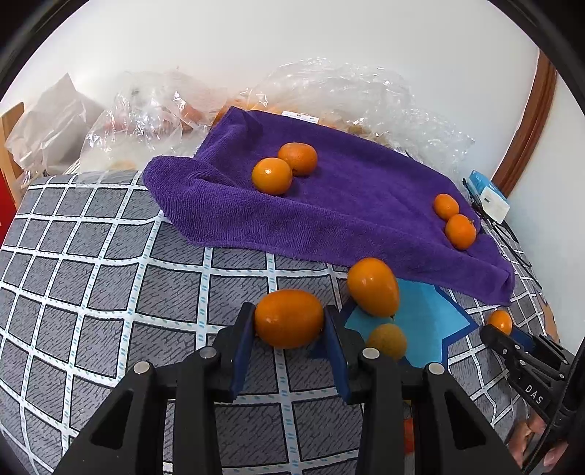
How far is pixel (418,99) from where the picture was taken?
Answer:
0.331 meters.
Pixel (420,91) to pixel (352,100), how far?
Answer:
0.179 meters.
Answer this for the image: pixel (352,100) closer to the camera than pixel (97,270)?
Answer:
No.
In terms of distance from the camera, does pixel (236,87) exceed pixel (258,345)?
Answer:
Yes.
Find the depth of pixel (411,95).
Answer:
0.322 meters.
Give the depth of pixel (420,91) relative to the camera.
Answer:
0.317 meters.
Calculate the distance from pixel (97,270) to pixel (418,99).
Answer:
0.569 meters.
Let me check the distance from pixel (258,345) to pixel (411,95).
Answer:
0.501 meters.
